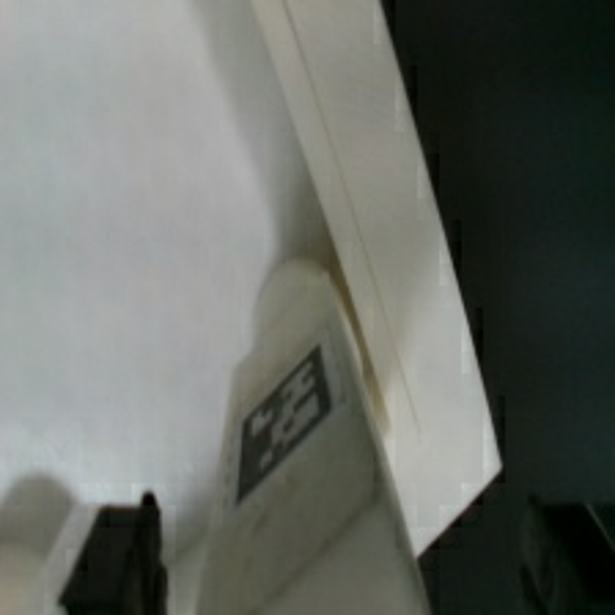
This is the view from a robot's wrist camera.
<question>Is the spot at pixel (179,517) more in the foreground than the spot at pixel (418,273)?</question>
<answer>no</answer>
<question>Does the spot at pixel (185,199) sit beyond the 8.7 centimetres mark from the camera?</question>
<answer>yes</answer>
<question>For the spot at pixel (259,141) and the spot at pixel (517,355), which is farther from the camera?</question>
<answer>the spot at pixel (517,355)</answer>
